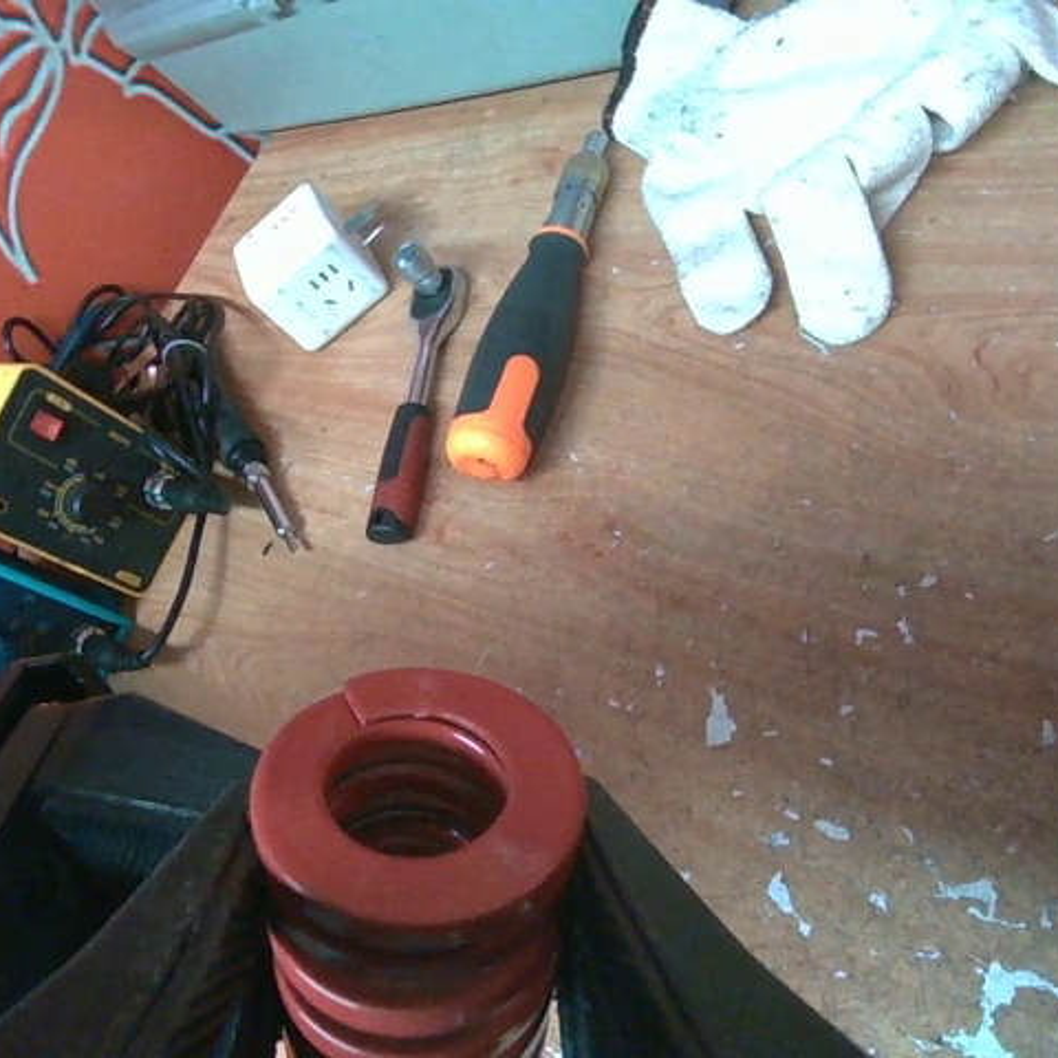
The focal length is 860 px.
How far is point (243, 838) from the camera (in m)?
0.077
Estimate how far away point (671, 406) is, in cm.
32.6
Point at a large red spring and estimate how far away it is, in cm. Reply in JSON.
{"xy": [422, 794], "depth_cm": 9.0}
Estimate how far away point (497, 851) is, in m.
0.072
